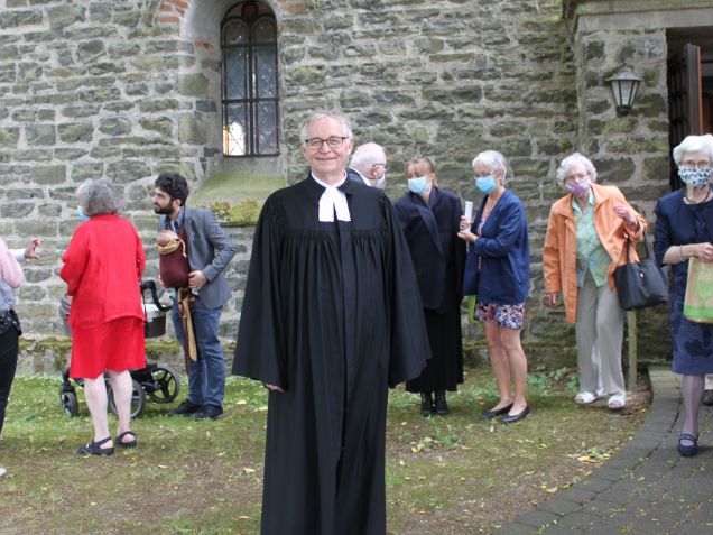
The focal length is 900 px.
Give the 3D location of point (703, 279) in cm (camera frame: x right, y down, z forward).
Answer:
(195, 7, 509)

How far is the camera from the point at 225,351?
941 centimetres

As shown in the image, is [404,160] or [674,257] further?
[404,160]

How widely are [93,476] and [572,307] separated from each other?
354 cm

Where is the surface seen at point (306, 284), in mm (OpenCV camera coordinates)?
(-205, 69, 3684)

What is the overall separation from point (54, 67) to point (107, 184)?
438cm

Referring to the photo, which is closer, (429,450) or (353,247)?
(353,247)

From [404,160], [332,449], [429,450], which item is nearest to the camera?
[332,449]

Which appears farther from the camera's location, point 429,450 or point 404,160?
point 404,160

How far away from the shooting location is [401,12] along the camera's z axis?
905 cm

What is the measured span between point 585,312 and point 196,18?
5.44 metres

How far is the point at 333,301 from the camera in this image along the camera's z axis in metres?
3.66

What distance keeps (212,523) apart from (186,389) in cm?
429

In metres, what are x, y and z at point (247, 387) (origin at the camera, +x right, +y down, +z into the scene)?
(-1.04, 1.15, 8.54)

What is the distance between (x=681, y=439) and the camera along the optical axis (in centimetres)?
522

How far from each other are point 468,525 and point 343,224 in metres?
1.68

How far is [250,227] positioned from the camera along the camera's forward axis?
9.39 m

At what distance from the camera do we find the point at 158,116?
31.4 ft

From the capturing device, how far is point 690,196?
17.6 ft

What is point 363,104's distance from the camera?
9.14 metres

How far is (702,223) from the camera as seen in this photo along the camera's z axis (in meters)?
5.28

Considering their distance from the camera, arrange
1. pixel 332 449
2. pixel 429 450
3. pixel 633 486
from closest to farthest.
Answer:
pixel 332 449
pixel 633 486
pixel 429 450

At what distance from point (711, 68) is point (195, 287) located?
723cm
